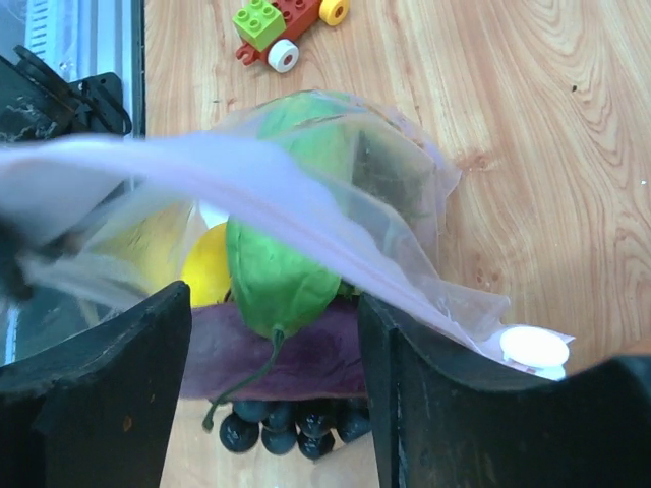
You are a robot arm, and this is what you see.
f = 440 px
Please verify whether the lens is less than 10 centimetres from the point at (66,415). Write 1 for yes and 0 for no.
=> 1
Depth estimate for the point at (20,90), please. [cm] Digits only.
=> 27.3
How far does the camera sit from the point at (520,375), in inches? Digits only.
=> 2.9
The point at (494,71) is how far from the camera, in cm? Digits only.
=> 37.3
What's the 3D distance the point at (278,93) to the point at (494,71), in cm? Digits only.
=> 18.6
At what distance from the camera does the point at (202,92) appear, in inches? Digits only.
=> 16.1
